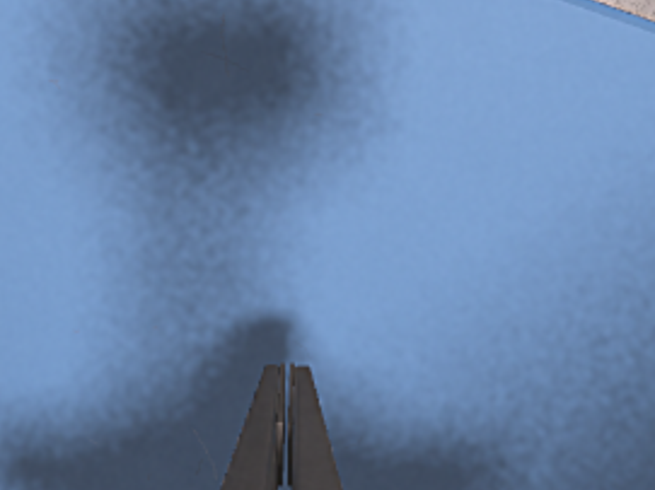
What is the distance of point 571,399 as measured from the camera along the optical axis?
0.694 feet

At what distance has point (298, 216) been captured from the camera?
0.188 metres

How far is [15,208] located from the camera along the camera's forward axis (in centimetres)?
18.5

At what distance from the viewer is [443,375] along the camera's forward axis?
207 millimetres

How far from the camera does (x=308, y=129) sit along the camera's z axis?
180 millimetres

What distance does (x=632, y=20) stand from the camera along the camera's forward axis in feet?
0.569

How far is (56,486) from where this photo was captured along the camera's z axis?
0.218 meters
